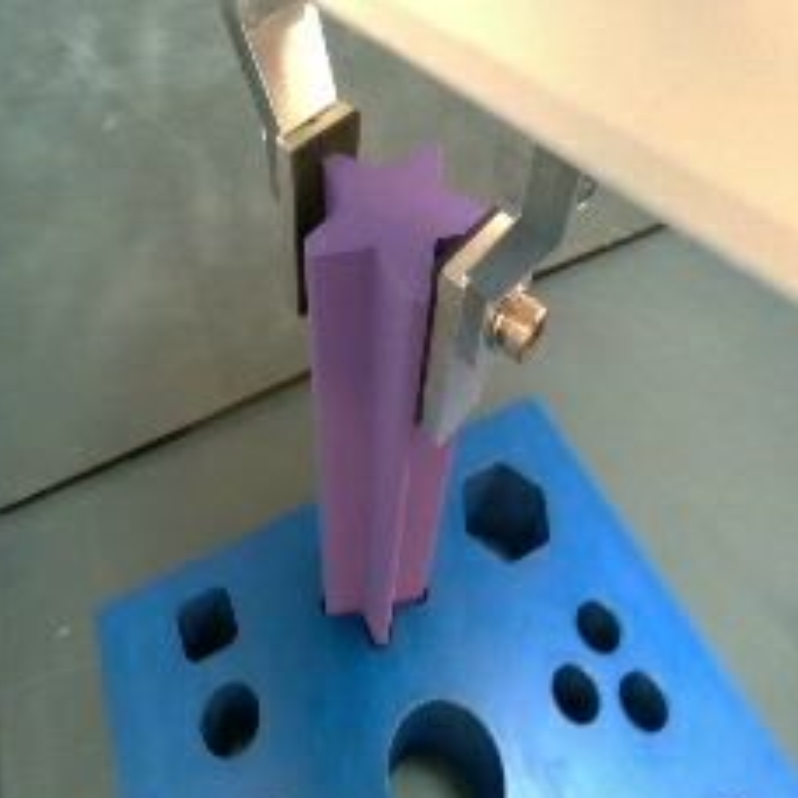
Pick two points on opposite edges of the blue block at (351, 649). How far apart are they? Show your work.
Physical size ≈ 24.7 cm
Opposite edges: (103, 649), (705, 649)
Apparent size = 705 - 103 = 602 px
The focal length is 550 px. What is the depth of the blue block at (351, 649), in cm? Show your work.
Distance from the camera = focal length * physical size / apparent size = 550 * 24.7 / 602 = 22.6 cm
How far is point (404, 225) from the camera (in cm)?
12.8
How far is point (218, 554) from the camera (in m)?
0.247
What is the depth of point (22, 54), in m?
0.288
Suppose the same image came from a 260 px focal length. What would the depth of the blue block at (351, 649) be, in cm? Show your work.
Distance from the camera = focal length * physical size / apparent size = 260 * 24.7 / 602 = 10.7 cm
